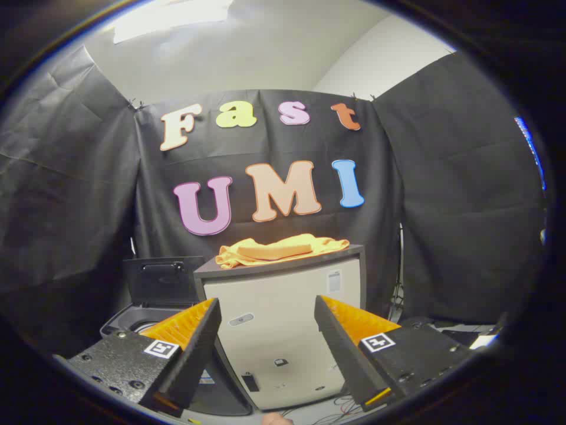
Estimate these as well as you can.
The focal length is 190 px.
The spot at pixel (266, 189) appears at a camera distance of 88.1 centimeters.
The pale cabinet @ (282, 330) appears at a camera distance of 36.9 centimeters.
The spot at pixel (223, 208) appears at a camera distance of 87.4 centimeters.
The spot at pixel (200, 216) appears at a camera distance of 87.8 centimeters.
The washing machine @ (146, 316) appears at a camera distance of 47.0 centimeters.
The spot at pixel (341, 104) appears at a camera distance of 101.1 centimeters.
